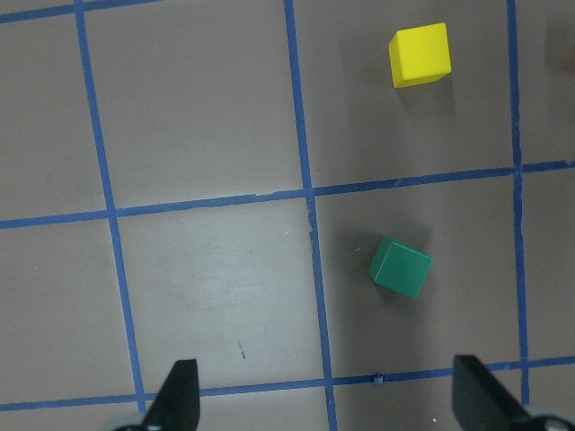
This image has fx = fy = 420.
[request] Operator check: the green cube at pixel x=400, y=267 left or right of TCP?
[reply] right
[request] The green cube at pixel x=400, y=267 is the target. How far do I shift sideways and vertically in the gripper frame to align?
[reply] Right 10.4 cm / down 2.9 cm
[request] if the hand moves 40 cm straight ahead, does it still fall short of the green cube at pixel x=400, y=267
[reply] No
